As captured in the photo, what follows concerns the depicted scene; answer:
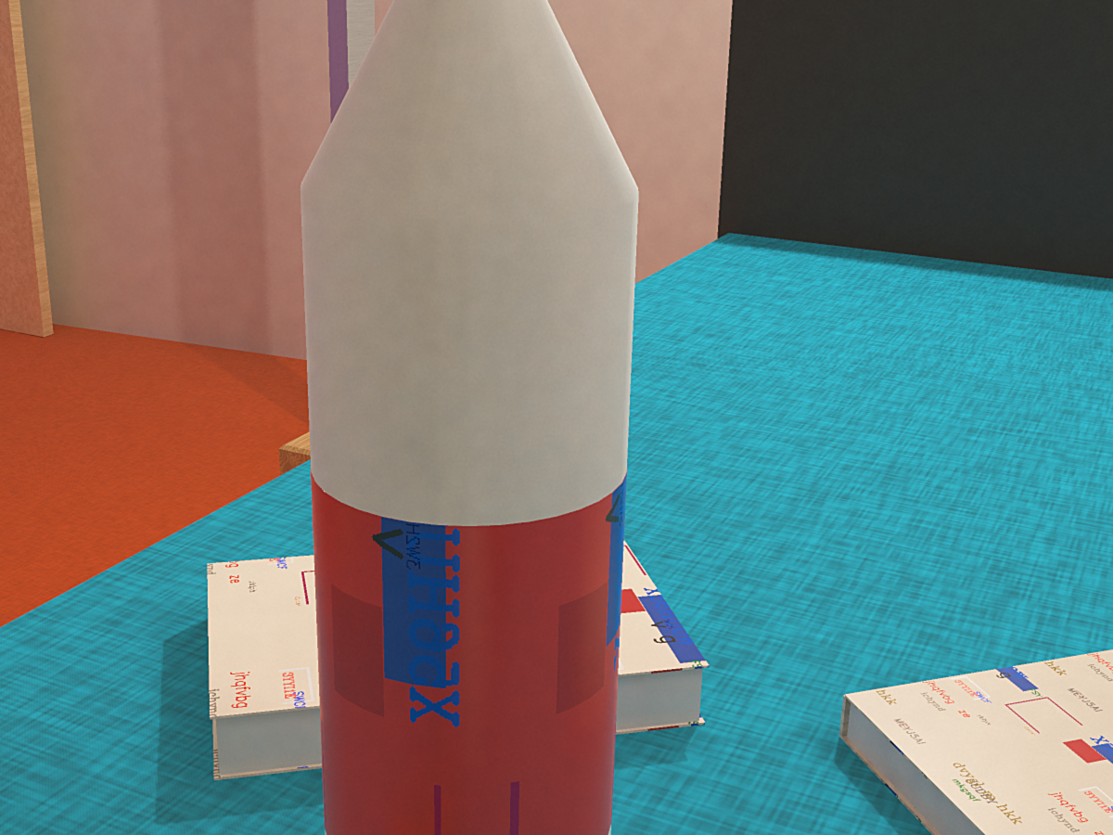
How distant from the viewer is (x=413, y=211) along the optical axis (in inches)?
12.81

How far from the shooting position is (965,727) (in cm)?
51.9

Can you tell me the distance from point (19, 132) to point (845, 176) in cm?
237.7

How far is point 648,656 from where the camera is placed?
0.549 metres

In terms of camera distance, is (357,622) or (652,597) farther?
(652,597)

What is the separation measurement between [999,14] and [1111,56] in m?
0.104

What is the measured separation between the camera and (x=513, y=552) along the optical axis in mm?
355

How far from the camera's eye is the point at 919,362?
102.0 cm

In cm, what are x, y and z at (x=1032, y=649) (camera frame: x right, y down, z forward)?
(21.0, 10.3, 61.6)

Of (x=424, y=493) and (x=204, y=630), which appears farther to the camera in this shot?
(x=204, y=630)

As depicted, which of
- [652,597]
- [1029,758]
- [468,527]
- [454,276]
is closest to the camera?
[454,276]

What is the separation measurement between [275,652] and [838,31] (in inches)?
38.49

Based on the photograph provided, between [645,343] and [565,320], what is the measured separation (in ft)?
2.335

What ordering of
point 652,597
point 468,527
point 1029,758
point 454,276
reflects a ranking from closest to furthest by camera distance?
point 454,276, point 468,527, point 1029,758, point 652,597

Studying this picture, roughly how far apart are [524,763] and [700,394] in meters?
0.581

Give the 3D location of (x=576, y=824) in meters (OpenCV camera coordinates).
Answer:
(0.006, 0.116, 0.396)

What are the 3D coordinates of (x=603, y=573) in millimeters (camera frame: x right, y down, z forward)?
(13, 42, 378)

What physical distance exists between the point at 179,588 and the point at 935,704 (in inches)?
13.53

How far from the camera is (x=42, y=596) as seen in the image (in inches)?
81.90

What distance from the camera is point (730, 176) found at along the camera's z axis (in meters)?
1.412

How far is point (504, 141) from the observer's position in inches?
12.92

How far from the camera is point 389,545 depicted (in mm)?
356
